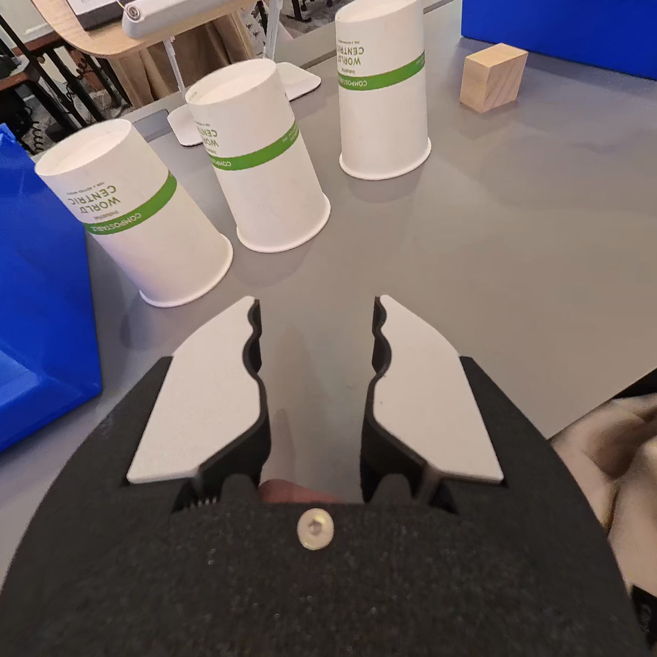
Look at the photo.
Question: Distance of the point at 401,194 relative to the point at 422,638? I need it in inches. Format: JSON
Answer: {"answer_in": 10.9}

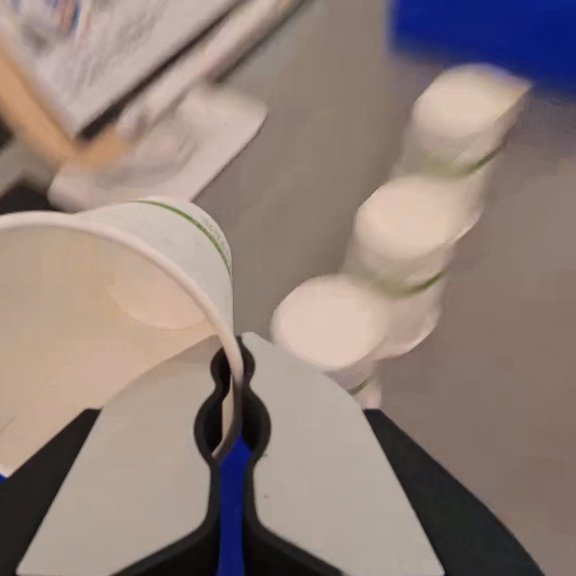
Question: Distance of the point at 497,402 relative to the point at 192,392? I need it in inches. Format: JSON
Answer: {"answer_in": 12.7}

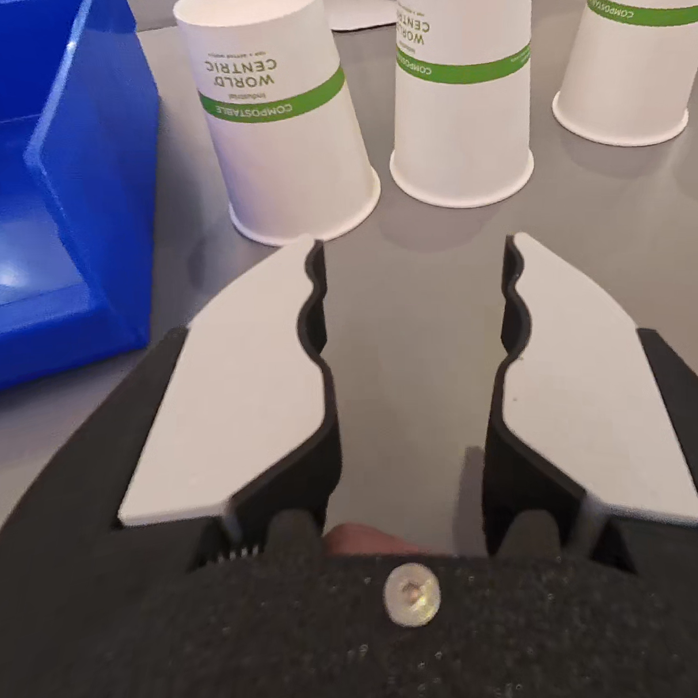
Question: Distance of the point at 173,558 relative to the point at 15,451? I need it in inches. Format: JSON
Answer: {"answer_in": 7.3}

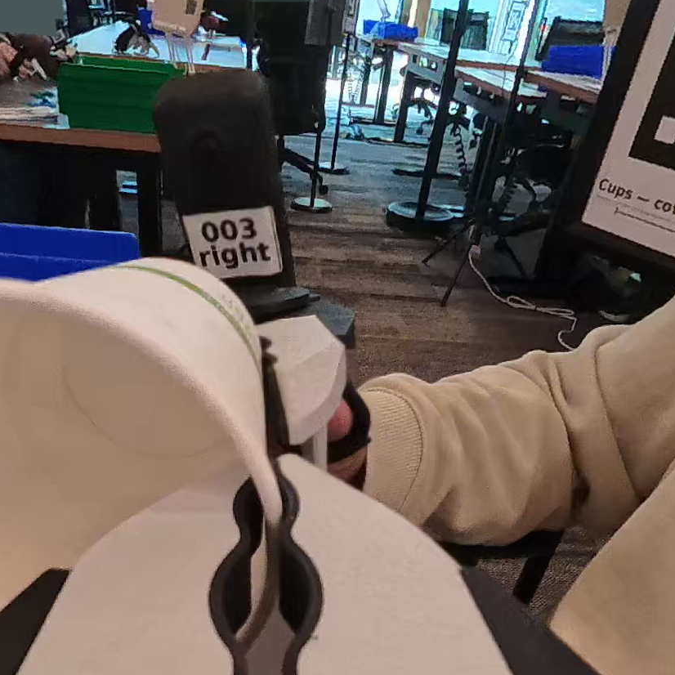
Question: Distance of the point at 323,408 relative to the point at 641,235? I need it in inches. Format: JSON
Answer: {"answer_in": 24.7}

